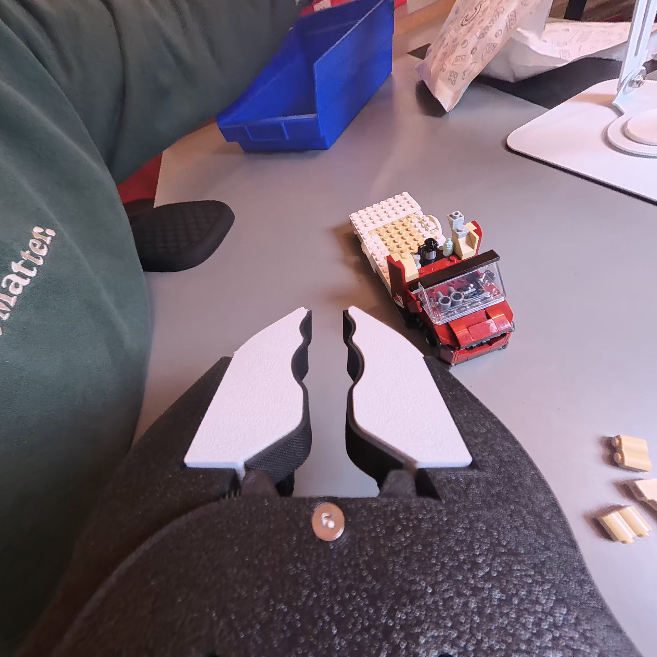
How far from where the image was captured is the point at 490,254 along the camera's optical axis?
0.549 feet

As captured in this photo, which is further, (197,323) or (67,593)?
(197,323)

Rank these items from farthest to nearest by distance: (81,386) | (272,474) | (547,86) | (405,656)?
(547,86) → (81,386) → (272,474) → (405,656)

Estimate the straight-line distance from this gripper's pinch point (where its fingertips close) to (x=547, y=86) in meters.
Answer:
0.473

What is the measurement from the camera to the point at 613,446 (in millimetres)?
150

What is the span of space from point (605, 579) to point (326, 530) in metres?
0.168

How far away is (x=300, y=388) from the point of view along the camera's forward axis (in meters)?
0.083

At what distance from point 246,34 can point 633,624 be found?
59.8 cm

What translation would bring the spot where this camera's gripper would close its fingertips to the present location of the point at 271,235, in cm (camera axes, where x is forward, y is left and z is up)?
(20.1, 7.1, 10.8)

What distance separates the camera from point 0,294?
18.0cm

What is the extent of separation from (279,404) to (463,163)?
0.365 m

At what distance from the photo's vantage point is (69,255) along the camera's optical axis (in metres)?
0.225

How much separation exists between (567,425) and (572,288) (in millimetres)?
105

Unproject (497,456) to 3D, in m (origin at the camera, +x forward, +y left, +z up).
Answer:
(0.064, -0.039, -0.030)

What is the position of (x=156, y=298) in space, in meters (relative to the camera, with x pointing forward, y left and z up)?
(0.337, 0.210, 0.036)

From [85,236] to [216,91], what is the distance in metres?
0.276

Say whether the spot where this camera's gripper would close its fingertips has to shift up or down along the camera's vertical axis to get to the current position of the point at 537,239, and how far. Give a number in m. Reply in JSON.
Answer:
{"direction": "up", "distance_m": 0.068}

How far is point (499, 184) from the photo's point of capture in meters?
0.286

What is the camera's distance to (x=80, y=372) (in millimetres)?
219

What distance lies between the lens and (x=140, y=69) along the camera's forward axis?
1.023ft

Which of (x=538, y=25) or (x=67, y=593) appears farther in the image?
(x=538, y=25)

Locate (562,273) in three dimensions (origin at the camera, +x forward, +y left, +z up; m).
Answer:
(0.215, -0.182, 0.043)

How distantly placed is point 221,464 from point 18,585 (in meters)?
0.243

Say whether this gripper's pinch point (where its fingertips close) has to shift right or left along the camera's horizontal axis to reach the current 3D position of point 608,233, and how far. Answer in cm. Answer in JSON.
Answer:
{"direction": "right", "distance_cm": 22.6}

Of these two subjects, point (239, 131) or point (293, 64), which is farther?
point (293, 64)

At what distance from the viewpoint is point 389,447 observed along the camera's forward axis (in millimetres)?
66

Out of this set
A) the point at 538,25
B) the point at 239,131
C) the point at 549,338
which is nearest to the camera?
the point at 549,338
